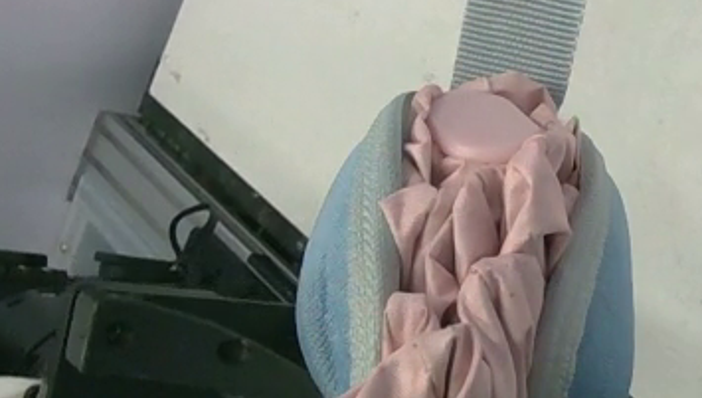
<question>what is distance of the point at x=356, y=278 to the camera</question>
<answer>11.6 centimetres</answer>
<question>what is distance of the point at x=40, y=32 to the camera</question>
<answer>75.1 centimetres</answer>
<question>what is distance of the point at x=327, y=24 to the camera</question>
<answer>62.1 centimetres</answer>
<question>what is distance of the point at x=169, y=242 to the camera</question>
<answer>71.8 centimetres</answer>
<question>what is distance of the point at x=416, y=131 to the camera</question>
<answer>13.0 centimetres</answer>
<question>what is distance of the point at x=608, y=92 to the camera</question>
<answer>45.0 centimetres</answer>
